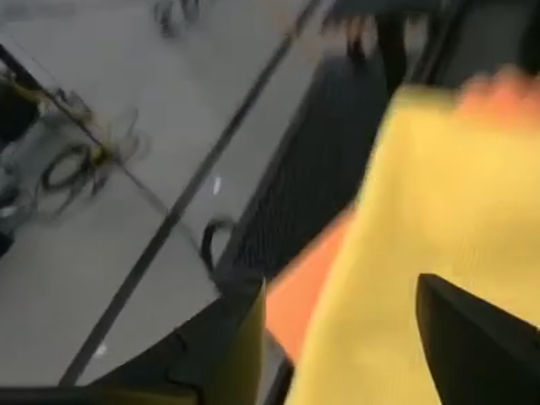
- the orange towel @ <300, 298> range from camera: 22.3 cm
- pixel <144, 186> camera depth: 202.1 cm
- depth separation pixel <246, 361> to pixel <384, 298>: 11.8 cm
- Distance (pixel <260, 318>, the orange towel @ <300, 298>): 13.3 cm
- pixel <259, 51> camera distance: 230.6 cm
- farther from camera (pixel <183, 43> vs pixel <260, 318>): pixel <183, 43>
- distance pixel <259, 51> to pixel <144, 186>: 91.2 cm
